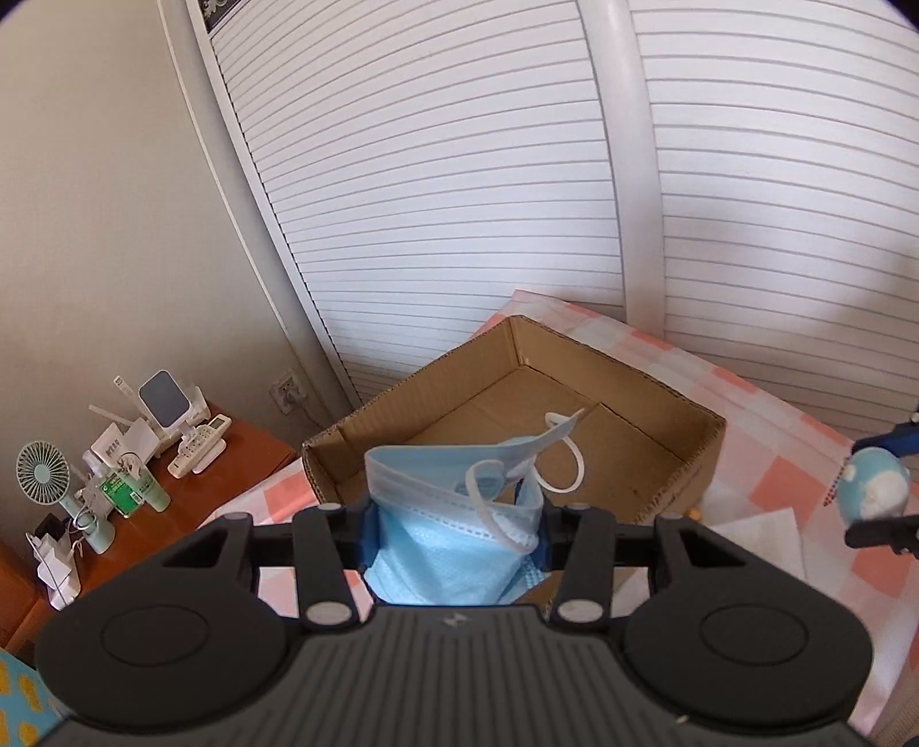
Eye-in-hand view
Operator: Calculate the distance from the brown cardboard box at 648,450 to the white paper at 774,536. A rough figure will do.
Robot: As the crow flies, the brown cardboard box at 648,450 to the white paper at 774,536 is 0.13 m.
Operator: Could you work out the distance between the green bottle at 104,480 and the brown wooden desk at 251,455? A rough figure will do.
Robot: The estimated distance from the brown wooden desk at 251,455 to the green bottle at 104,480 is 0.27 m.
